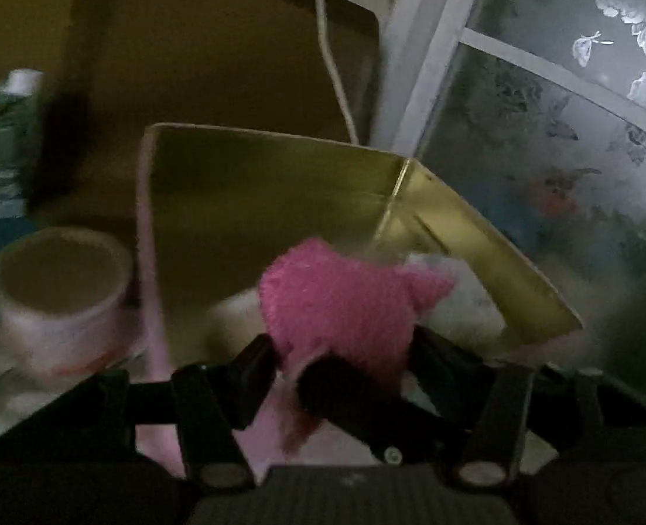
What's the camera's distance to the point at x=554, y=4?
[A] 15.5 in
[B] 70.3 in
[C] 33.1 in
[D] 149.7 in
[A] 15.5 in
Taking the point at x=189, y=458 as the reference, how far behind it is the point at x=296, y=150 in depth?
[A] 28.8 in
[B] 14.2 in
[B] 14.2 in
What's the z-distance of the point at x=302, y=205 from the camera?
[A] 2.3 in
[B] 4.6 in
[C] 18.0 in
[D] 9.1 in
[C] 18.0 in
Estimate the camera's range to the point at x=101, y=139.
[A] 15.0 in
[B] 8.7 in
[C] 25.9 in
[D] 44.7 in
[A] 15.0 in
